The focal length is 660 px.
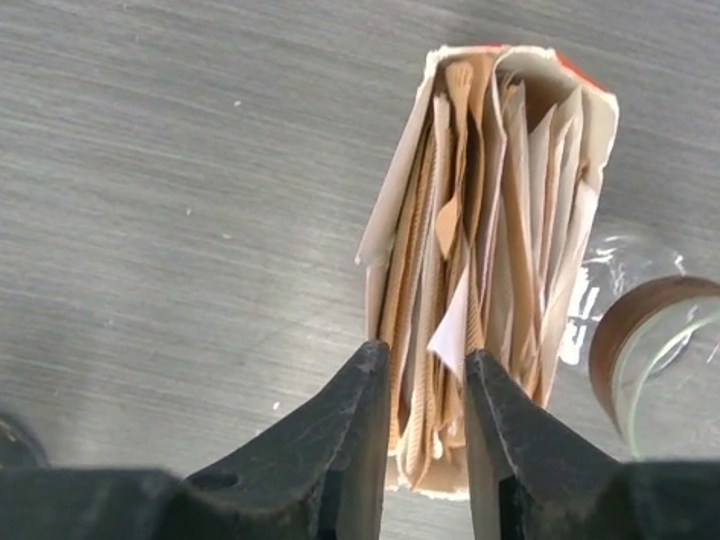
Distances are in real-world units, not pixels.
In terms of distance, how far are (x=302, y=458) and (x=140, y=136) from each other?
0.278 meters

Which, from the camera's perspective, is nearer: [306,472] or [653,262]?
[306,472]

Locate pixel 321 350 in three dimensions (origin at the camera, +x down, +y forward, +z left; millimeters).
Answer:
(42, 343, 19)

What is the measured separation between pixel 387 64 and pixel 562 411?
19.8 centimetres

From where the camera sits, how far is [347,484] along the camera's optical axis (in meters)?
0.085

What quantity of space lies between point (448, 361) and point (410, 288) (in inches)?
1.15

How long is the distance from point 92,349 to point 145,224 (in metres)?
0.072

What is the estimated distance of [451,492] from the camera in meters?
0.211

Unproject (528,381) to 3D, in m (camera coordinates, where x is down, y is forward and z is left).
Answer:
(0.032, 0.184, -0.048)

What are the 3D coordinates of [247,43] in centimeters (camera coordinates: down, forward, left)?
(-10.6, 31.7, 5.2)

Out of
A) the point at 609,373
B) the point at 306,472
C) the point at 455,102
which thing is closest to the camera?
the point at 306,472

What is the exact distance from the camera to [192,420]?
357mm

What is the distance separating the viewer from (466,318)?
0.184 meters

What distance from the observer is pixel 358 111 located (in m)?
0.319

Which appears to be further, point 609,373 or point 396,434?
point 609,373

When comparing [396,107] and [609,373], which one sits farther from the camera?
[396,107]

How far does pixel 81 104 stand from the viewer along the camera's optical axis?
1.081 ft

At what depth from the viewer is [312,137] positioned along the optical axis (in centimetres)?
32.3

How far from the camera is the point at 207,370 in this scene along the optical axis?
0.351m

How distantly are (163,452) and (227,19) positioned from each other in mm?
223

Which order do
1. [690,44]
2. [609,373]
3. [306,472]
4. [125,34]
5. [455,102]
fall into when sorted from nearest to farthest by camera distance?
[306,472], [455,102], [609,373], [690,44], [125,34]

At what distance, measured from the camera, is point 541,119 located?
0.679ft

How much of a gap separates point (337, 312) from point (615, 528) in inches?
11.88
